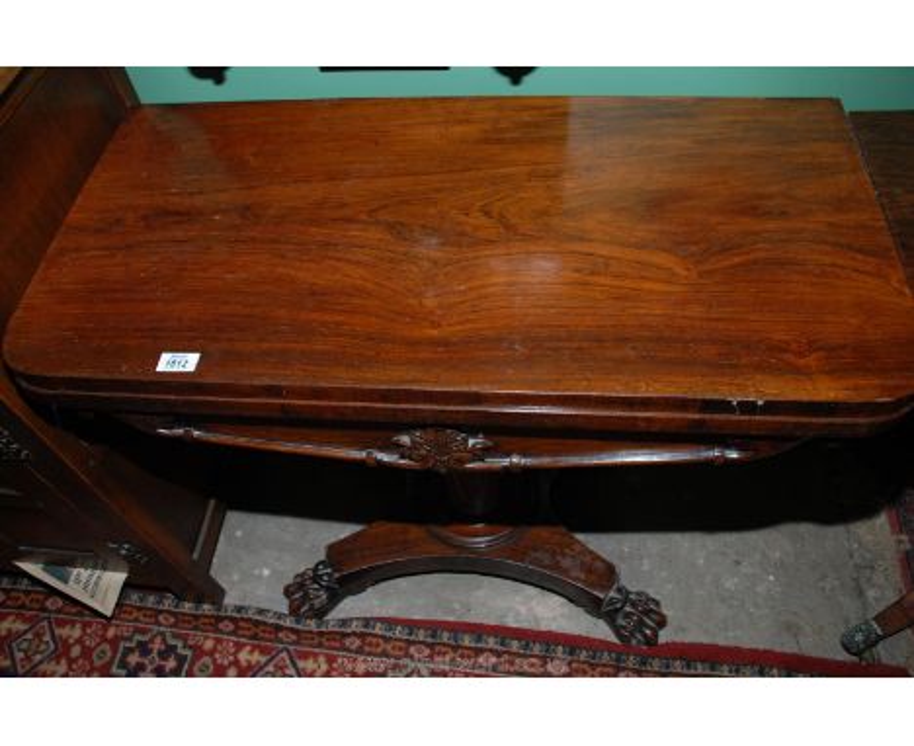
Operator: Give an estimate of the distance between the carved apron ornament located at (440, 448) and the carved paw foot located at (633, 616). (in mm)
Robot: 538 mm
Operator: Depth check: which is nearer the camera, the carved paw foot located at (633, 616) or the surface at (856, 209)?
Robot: the surface at (856, 209)
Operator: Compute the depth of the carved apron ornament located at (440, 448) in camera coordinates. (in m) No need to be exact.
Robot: 1.05 m
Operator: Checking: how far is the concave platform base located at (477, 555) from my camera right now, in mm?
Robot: 1457 mm
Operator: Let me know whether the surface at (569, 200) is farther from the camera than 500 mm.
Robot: yes
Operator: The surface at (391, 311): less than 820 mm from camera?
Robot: no
